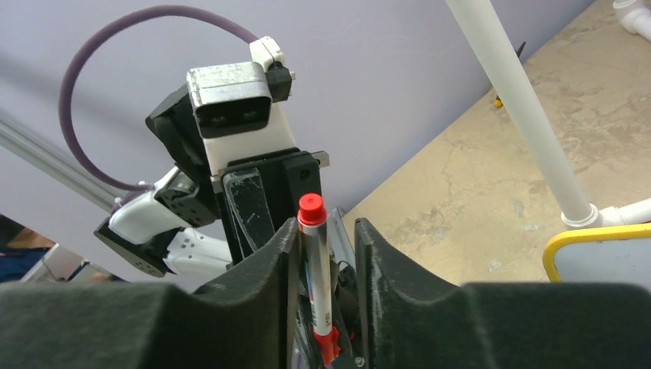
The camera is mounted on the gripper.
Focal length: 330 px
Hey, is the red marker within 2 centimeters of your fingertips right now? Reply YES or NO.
NO.

